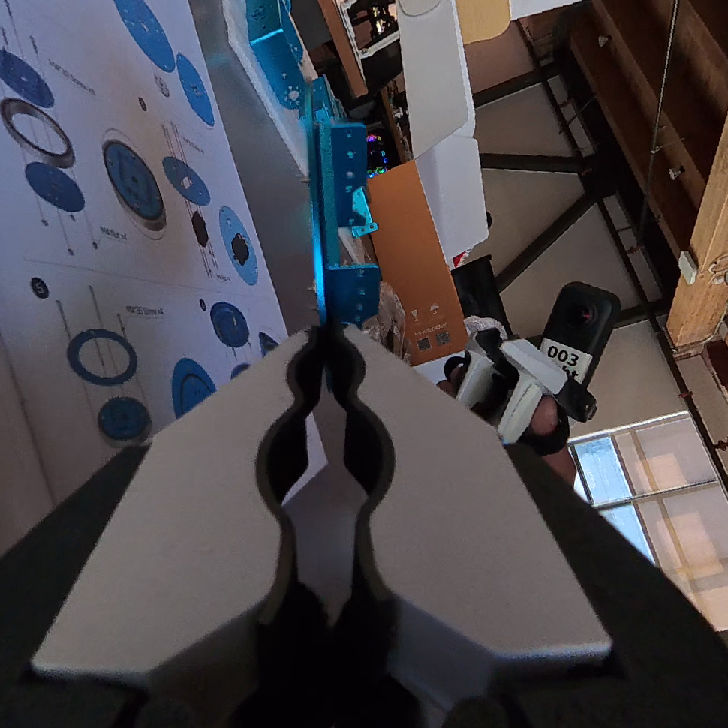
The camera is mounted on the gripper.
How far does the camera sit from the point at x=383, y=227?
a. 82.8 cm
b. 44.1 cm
a
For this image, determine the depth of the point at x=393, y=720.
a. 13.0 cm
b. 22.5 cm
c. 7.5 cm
b
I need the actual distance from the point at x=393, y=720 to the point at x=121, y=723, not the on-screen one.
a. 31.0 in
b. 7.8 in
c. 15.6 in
b
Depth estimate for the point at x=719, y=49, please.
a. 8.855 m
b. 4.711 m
b
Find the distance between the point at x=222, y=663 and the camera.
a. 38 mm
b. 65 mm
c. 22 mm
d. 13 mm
b
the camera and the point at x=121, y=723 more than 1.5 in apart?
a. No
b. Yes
b
